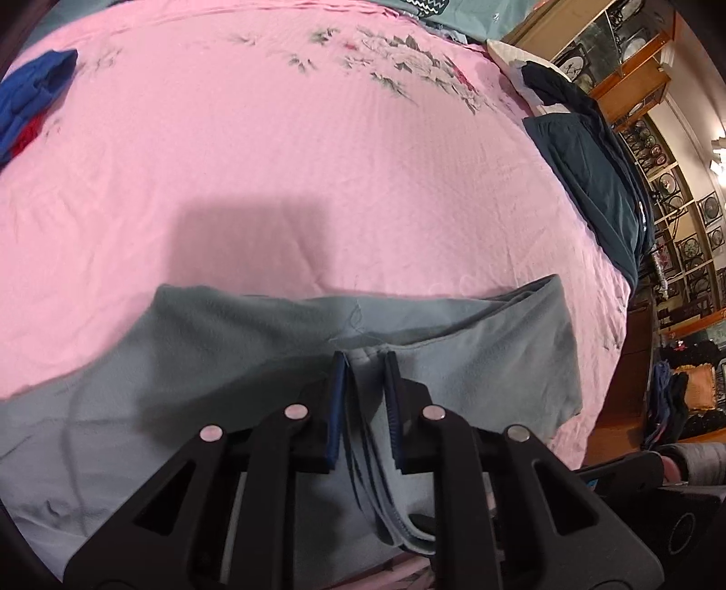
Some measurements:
- What's the camera depth reading for the surface at [503, 85] (m)?
= 0.518
- How far from the camera would you say the surface at [426, 373] is (m)?
= 0.146
- From the camera's point of view, is the surface at [194, 444] or the surface at [251, 326] farther away?
= surface at [251, 326]
- Tell me the distance from the viewpoint to the surface at [176, 368]. Answer in m.
= 0.103
- Distance of the surface at [541, 250] from the lens (m)?
= 0.286
- Let me know the depth of the surface at [514, 116]. Answer in m.
= 0.502
